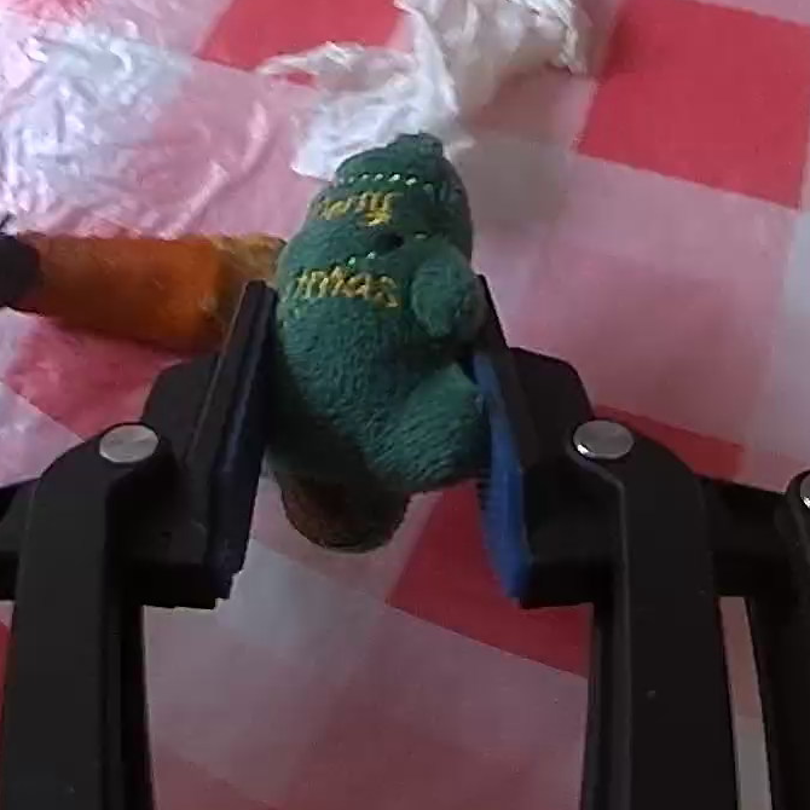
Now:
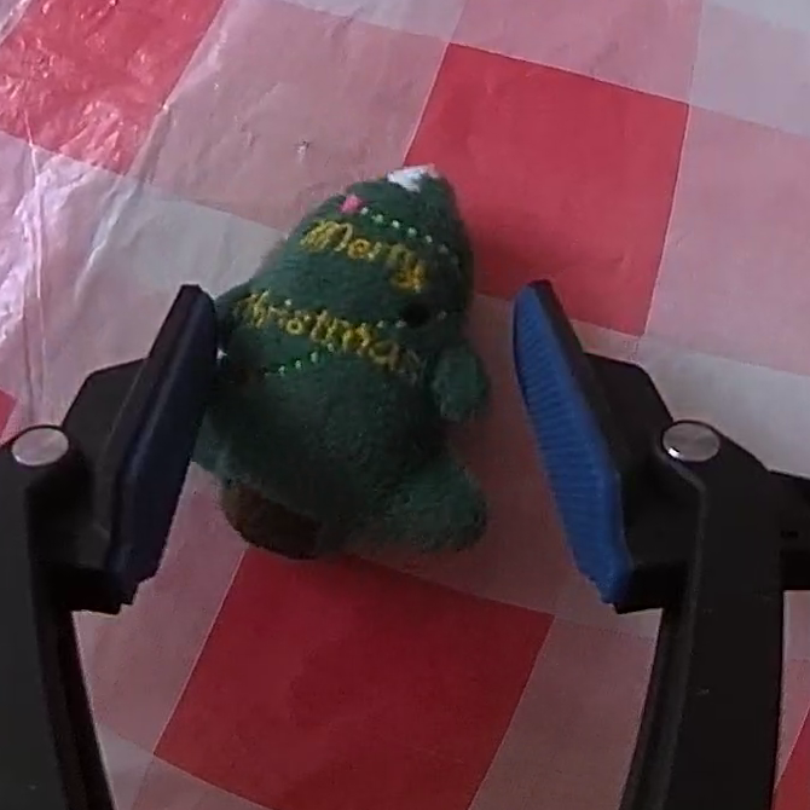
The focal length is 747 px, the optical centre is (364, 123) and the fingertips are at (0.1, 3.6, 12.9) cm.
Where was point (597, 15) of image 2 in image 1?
[664, 330]
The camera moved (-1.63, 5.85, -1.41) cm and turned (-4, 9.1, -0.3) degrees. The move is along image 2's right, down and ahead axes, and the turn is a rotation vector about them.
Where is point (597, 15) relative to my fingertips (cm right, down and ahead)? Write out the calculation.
Same point in image 1: (664, 330)
Lens distortion: too large to triangulate
Depth by eye ~ 16.5 cm
Right of the camera ~ 5.4 cm
Down from the camera ~ -2.5 cm
Offset = (right, down, depth) - fingertips = (5.4, -2.5, 16.5) - (0.1, 3.6, 12.9) = (5.3, -6.1, 3.6) cm
Between the fingers? no
